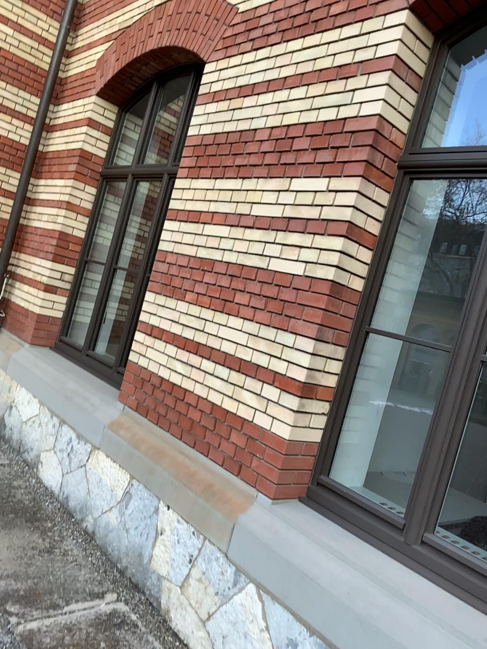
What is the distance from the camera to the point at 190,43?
3877 millimetres

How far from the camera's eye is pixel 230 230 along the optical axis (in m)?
3.07

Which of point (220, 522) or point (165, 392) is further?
point (165, 392)

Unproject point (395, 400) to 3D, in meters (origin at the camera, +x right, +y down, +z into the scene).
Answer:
(1.25, 0.68, 4.41)

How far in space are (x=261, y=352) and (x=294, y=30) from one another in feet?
5.87

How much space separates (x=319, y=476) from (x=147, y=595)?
3.85ft

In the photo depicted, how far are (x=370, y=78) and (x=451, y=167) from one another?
578mm

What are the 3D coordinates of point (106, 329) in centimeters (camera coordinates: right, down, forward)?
(-114, 10, 452)

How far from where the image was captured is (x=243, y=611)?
2.38 m

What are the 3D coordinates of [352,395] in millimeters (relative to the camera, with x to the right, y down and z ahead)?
(561, 398, 2750)

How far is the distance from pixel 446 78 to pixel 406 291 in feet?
3.80

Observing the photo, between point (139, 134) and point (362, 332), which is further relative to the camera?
point (139, 134)

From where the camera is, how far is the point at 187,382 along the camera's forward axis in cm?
312

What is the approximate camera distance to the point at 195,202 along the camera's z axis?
11.1 ft

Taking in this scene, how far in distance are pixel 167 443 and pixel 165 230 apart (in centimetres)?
139

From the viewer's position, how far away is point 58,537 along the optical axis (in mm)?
3271

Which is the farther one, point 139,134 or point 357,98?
point 139,134

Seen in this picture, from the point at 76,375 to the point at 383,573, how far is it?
290 cm

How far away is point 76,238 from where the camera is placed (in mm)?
4953

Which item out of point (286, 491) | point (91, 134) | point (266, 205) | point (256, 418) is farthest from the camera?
point (91, 134)

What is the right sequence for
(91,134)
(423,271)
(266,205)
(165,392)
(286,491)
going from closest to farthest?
(286,491)
(266,205)
(165,392)
(423,271)
(91,134)

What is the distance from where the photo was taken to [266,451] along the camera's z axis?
2.59 metres

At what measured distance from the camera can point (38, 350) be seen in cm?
480
